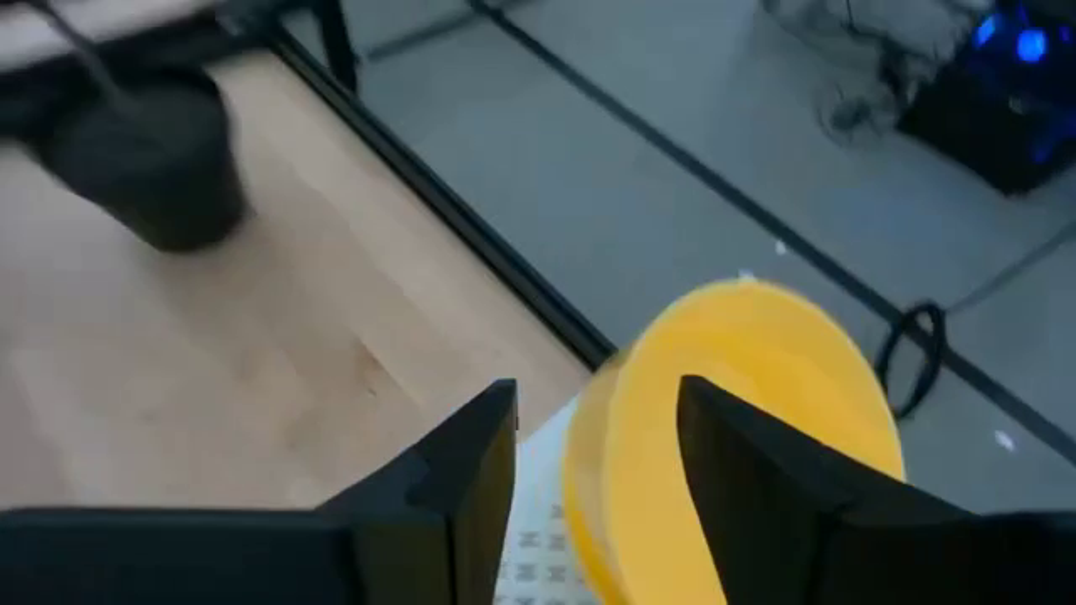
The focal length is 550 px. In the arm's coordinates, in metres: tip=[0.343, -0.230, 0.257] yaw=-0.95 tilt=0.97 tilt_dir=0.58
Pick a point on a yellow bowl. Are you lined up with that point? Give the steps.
Yellow bowl: pixel (742, 335)
Spot straight below the gripper: (559, 504)
Error right in the picture ≈ 0.068 m
Error up in the picture ≈ 0.059 m
Picture right, in the arm's axes = (cos(yaw), sin(yaw)) = (cos(-0.95), sin(-0.95)) = (0.582, -0.813)
Picture up, in the arm's axes = (-sin(yaw), cos(yaw)) = (0.813, 0.582)
Move = error right × picture right + error up × picture up = 0.068 × (0.582, -0.813) + 0.059 × (0.813, 0.582) = (0.088, -0.021) m
New position = tip + move = (0.343, -0.230) + (0.088, -0.021) = (0.431, -0.251) m
Length of the move = √(0.088² + (-0.021)²) = 0.090 m
Lined up (within 0.02 m)? 0.090 ≥ 0.02, so no
